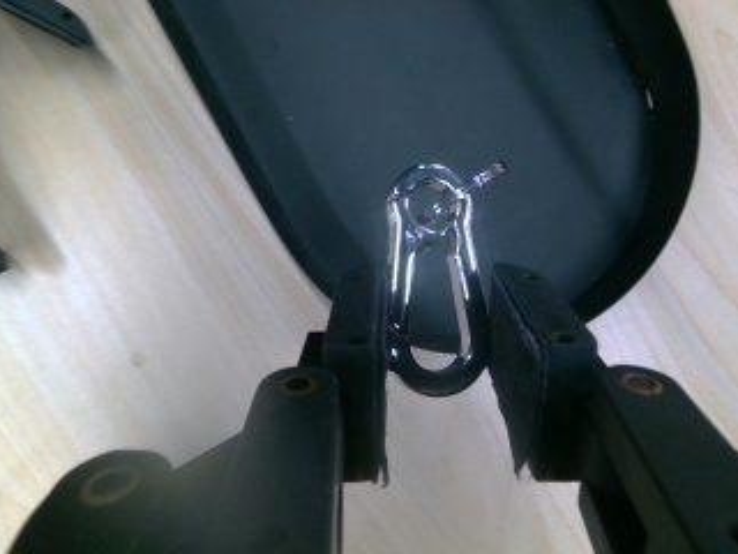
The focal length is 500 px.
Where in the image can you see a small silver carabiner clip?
(432, 271)

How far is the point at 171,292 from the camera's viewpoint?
8.20 inches

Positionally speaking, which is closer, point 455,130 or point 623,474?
point 623,474

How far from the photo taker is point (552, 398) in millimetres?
73

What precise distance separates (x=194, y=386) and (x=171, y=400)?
11 millimetres

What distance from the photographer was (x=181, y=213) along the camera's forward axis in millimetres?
206

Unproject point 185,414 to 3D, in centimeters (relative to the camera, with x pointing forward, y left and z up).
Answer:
(21.1, 7.6, -5.7)

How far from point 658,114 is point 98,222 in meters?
0.226

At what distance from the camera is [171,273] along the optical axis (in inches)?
8.18

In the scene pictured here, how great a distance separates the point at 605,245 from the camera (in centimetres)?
19.7

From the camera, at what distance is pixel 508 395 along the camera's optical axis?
3.45 inches

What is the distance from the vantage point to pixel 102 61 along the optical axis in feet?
0.669

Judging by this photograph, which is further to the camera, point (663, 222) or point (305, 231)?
point (305, 231)

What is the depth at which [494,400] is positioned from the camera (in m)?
0.205

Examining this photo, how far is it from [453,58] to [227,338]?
0.472 feet

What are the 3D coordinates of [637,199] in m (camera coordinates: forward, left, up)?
(0.194, -0.107, 0.031)

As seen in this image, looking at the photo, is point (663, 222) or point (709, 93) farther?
point (709, 93)

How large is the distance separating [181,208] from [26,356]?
0.090 metres
